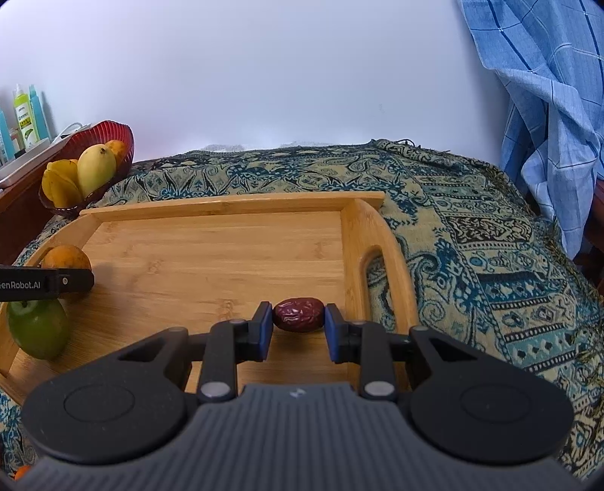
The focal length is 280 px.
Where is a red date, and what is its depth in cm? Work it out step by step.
Position in the image: (299, 314)
Edges: (298, 297), (298, 332)
Size in pixels = 332 - 297 = 35 px
True size ≈ 1.8 cm
Distance = focal length · true size / size in pixels = 280 · 1.8 / 35 = 14.4 cm
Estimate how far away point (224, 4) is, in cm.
39.4
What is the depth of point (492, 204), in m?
0.307
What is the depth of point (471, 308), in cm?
18.2
